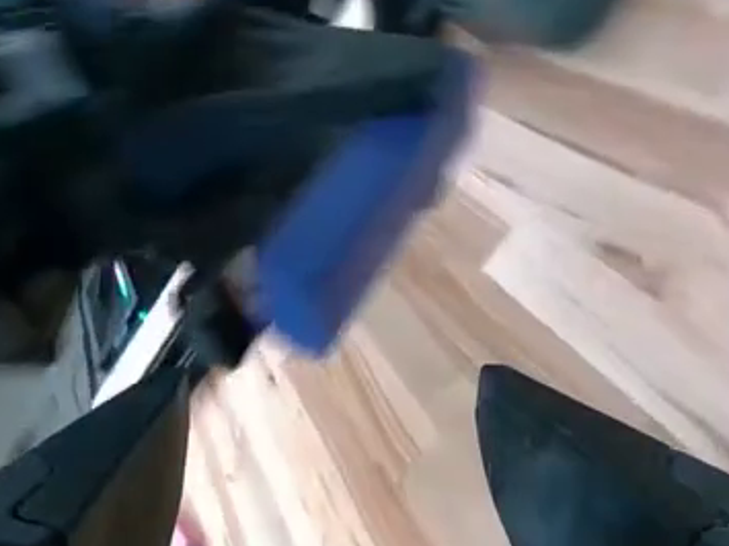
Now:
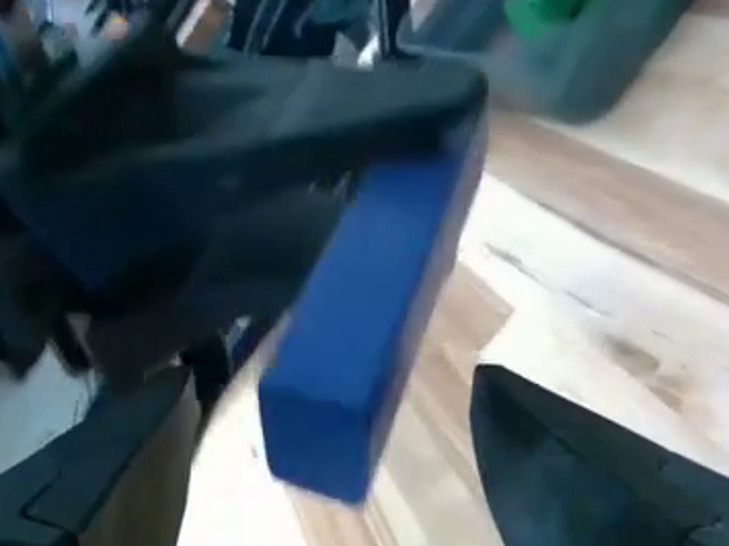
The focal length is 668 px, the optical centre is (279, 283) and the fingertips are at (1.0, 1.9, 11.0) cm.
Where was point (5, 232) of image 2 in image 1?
[106, 154]
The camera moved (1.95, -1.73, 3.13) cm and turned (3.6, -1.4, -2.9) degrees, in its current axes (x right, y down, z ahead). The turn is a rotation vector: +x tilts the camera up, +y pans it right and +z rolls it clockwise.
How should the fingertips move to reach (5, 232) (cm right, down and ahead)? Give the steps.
Match in image 1: (106, 154)
Lens distortion: small
Without the rotation = (106, 154) rotated by (-3.6, 1.4, 2.9) degrees = (131, 190)
Parallax in x = 131 - 5 = 126 px
Pixels from centre = 131 - 279 = -148 px
Depth = (focal length · move right - pixels from centre · move ahead) / parallax = (668 · 1.95 - (-148) · 3.13) / 126 = (1302.6 - (-463.24)) / 126 = 1765.84 / 126 = 14.0 cm
Right of the camera = (x - centre x) · depth / focal length = (5 - 279) · 14.0 / 668 = -5.7 cm
Down from the camera = (y - centre y) · depth / focal length = (232 - 283) · 14.0 / 668 = -1.1 cm
Offset = (right, down, depth) - fingertips = (-5.7, -1.1, 14.0) - (1.0, 1.9, 11.0) = (-6.7, -3.0, 3.0) cm
Would closing now pinch that exact spot? no
